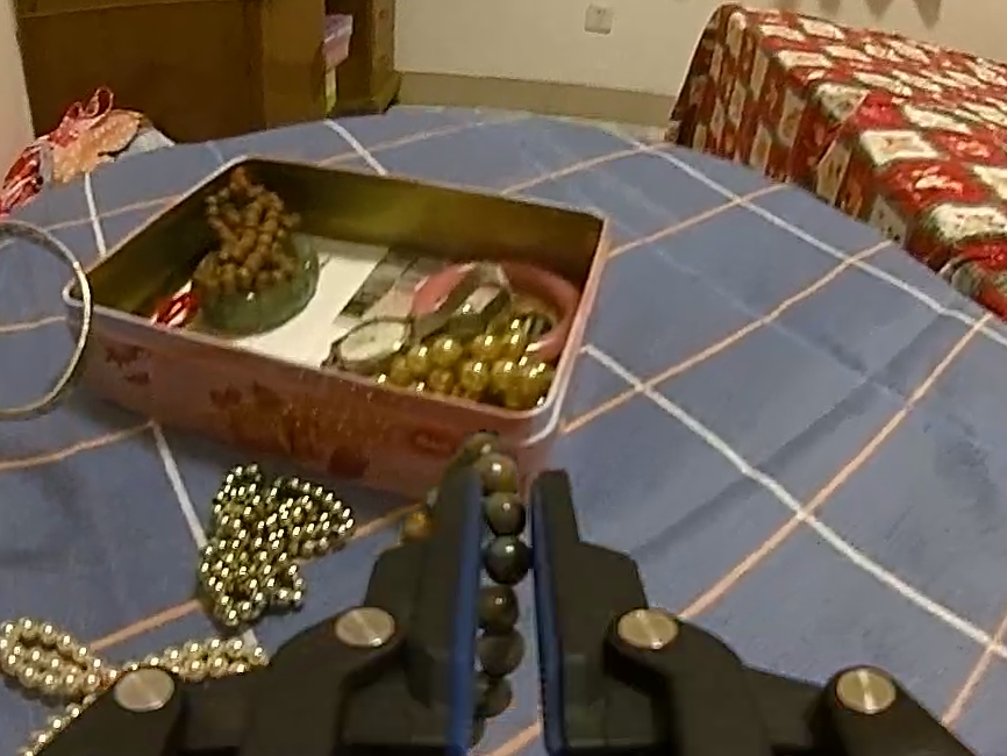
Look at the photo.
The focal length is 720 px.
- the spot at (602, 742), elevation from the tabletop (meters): 0.126
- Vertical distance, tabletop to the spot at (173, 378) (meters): 0.038
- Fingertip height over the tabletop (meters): 0.092
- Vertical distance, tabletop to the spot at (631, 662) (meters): 0.127
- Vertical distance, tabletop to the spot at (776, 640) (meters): 0.000
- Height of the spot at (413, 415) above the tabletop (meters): 0.045
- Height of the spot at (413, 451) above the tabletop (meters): 0.029
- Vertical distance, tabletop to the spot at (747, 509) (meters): 0.000
